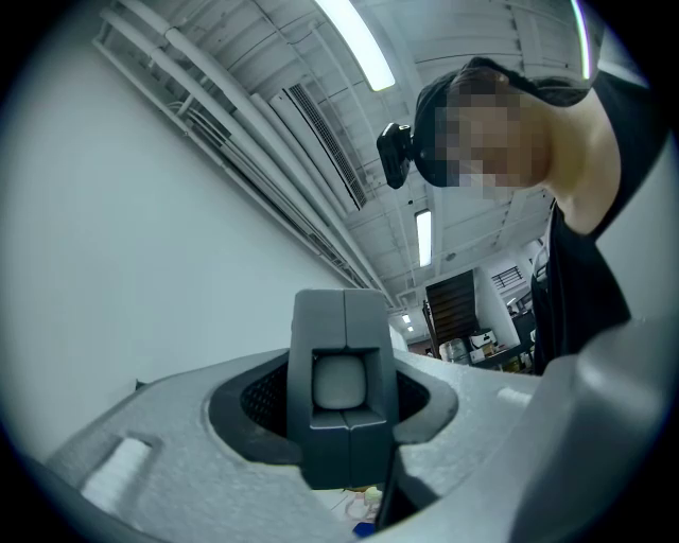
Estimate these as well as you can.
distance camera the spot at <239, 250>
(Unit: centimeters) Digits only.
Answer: 102.8
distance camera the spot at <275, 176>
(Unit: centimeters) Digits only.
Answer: 115.6
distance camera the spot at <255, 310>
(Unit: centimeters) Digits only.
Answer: 97.7
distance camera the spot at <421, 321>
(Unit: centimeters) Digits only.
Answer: 489.2
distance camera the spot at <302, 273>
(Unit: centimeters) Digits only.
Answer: 166.6
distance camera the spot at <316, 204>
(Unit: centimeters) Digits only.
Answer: 148.8
